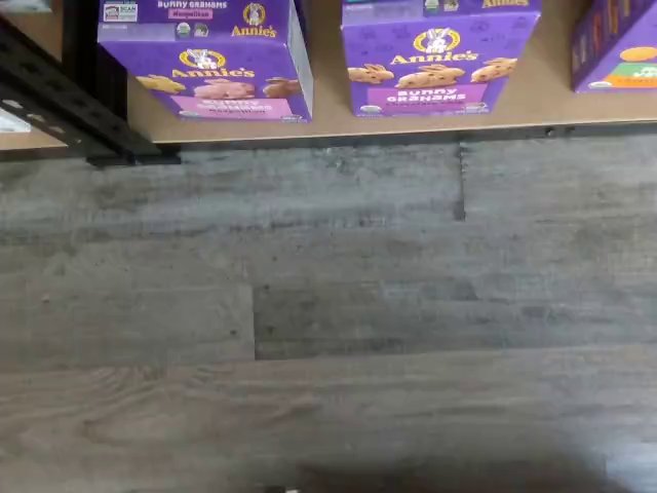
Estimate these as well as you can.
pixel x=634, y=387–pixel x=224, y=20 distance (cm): 54
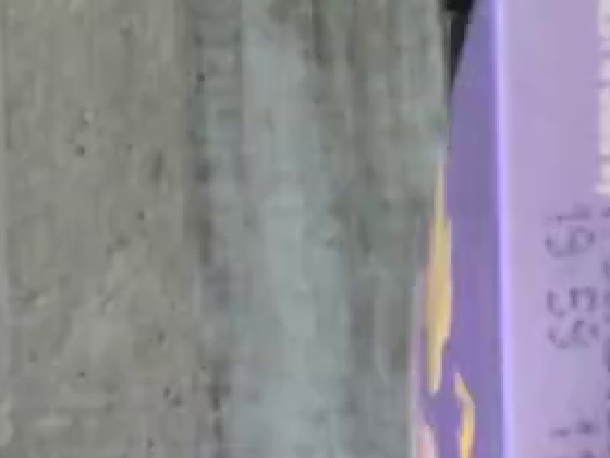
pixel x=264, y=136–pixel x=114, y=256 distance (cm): 6
